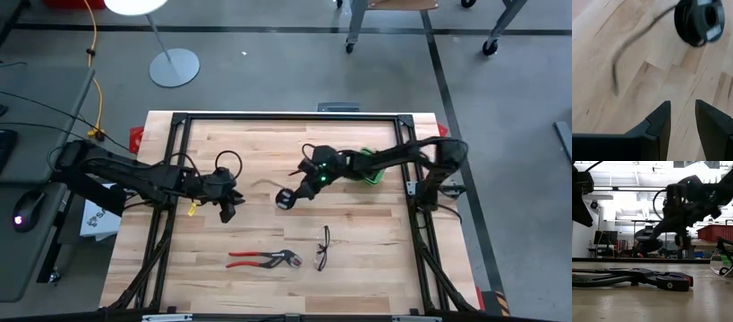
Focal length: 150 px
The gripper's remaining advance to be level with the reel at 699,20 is 5 inches.
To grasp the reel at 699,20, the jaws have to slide right.
